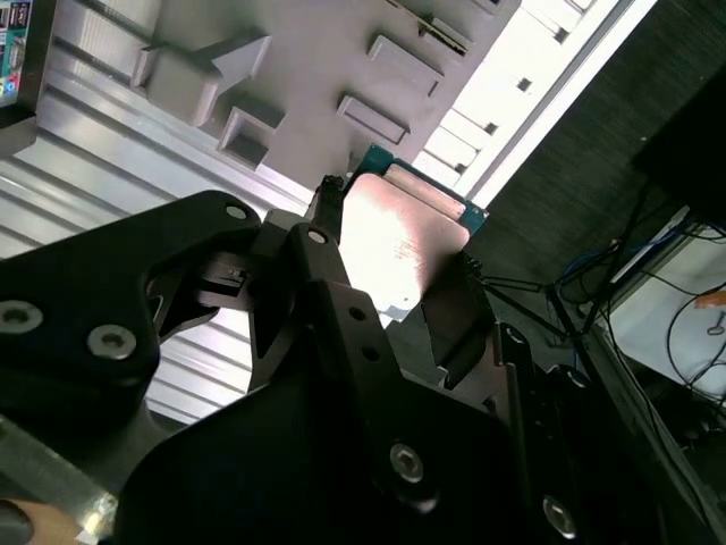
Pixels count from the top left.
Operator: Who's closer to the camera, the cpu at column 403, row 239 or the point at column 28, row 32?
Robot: The cpu at column 403, row 239.
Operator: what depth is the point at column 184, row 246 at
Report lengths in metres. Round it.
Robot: Roughly 0.09 m.
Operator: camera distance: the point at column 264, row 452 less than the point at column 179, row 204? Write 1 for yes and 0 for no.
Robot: 1
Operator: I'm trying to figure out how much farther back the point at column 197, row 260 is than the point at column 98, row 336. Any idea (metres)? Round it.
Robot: Roughly 0.03 m.
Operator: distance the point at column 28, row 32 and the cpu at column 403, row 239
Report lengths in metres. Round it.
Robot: Roughly 0.35 m.
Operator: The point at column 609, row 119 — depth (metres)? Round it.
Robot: Roughly 1.15 m.
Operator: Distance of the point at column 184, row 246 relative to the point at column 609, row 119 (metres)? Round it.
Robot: Roughly 1.32 m.
